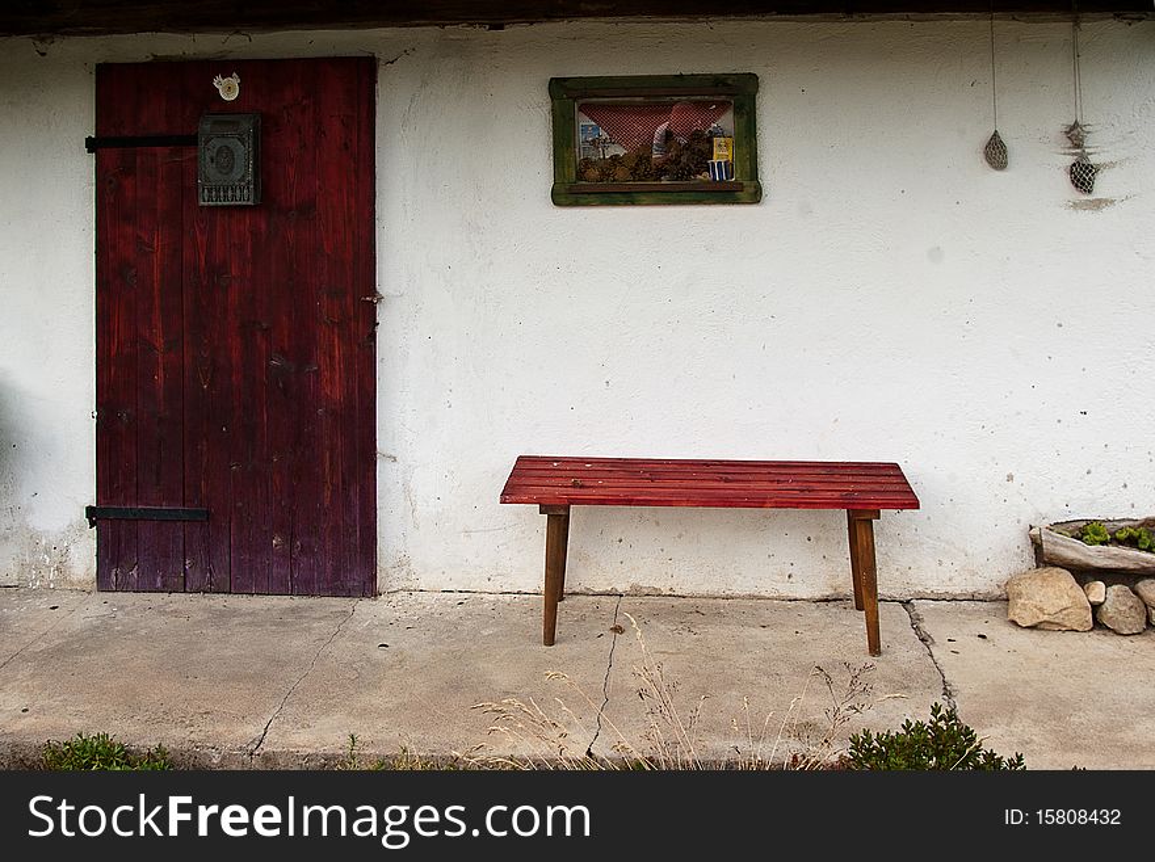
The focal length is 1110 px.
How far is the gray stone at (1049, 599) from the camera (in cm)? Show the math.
Edges: (1007, 605), (1091, 605)
Physical size ~ 32.5 cm
Size in the image = 1091 - 1007 = 84 px
Distance from the camera = focal length * physical size / size in the image = 1110 * 32.5 / 84 = 429.5 cm
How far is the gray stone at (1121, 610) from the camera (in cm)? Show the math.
Edges: (1096, 611), (1146, 611)
Physical size ~ 19.3 cm
Size in the image = 1146 - 1096 = 50 px
Distance from the camera = focal length * physical size / size in the image = 1110 * 19.3 / 50 = 428.5 cm
